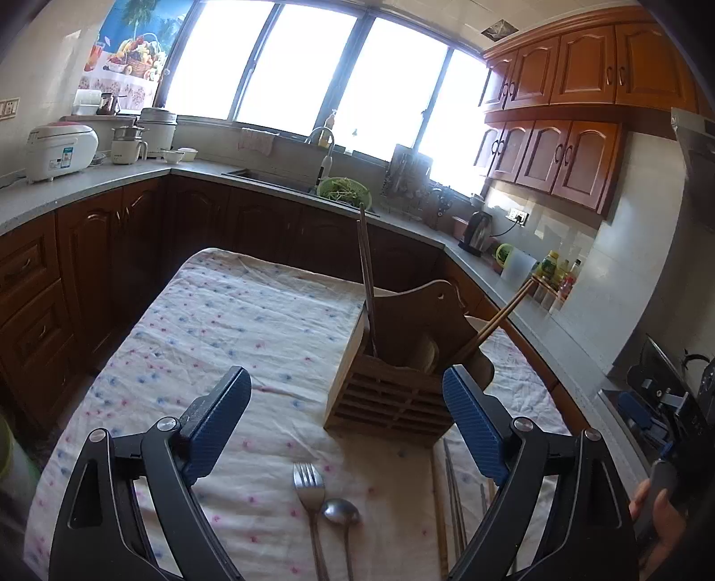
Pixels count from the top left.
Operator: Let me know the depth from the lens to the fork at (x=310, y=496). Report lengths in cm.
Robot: Around 19.6 cm.
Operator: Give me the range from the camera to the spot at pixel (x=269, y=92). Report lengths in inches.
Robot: Around 59.3 in.
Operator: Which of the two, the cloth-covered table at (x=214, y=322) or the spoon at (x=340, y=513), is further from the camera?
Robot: The cloth-covered table.
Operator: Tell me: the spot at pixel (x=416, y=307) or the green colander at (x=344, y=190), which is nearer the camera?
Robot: The spot at pixel (x=416, y=307).
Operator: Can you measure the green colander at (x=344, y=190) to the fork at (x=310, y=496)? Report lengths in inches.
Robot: Around 56.9 in.
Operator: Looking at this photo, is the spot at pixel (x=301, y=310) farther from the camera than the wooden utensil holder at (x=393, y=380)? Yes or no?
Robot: Yes.
